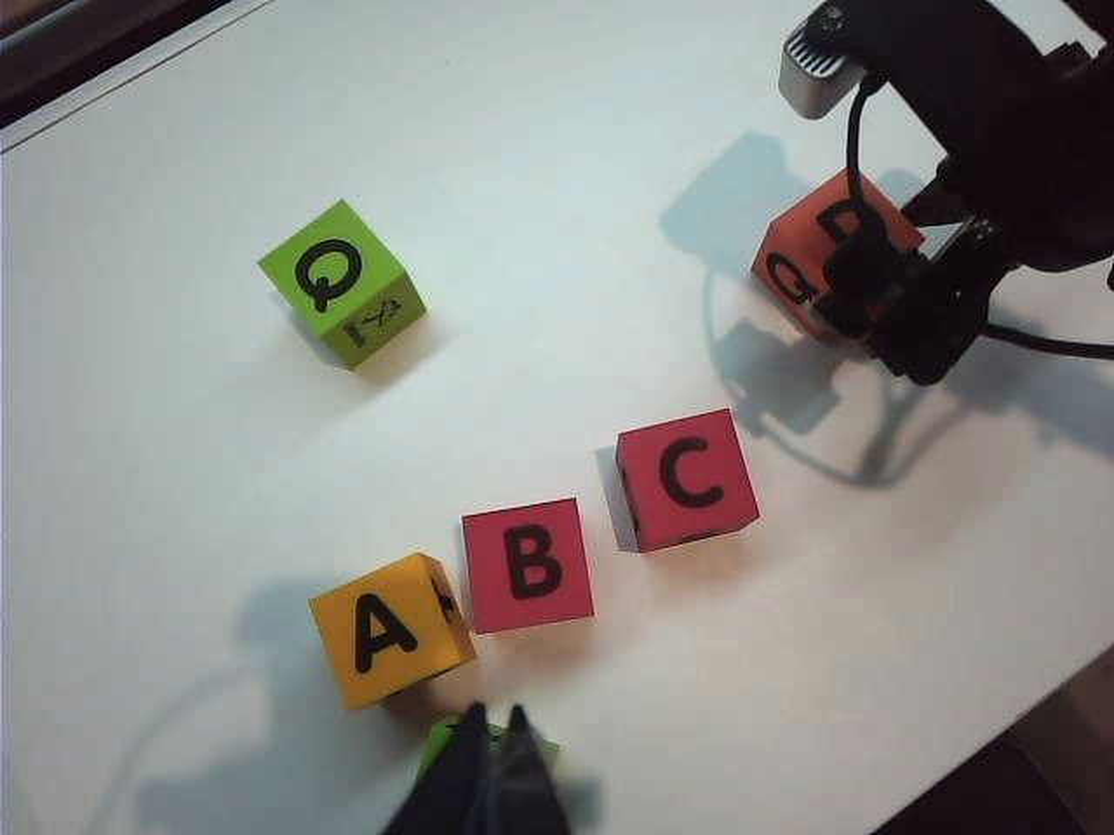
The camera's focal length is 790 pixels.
**Question:** What would you say the width of the cube at pixel (683, 468) is?
A) 54 millimeters
B) 82 millimeters
C) 35 millimeters
D) 124 millimeters
**Answer:** A)

